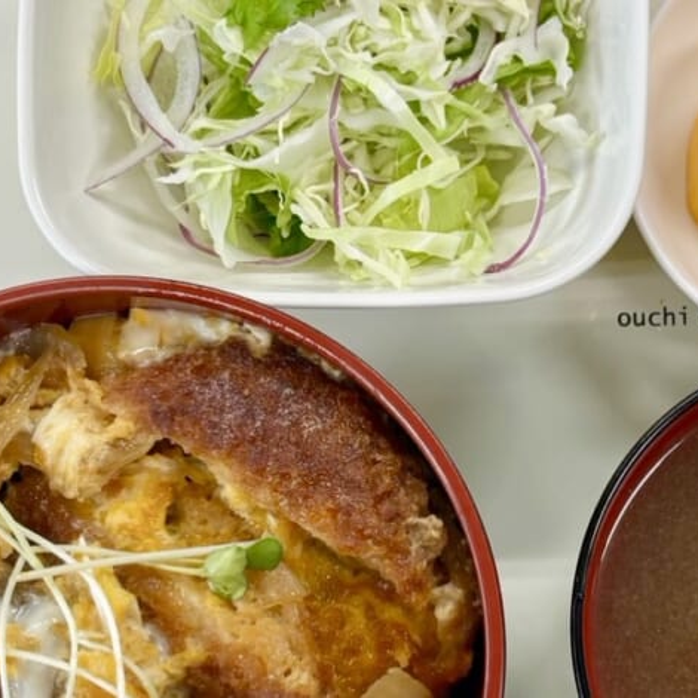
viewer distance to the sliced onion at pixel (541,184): 35 cm.
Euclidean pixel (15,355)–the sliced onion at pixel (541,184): 11 cm.
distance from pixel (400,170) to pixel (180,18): 5 cm.
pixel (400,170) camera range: 36 cm.
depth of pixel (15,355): 32 cm.
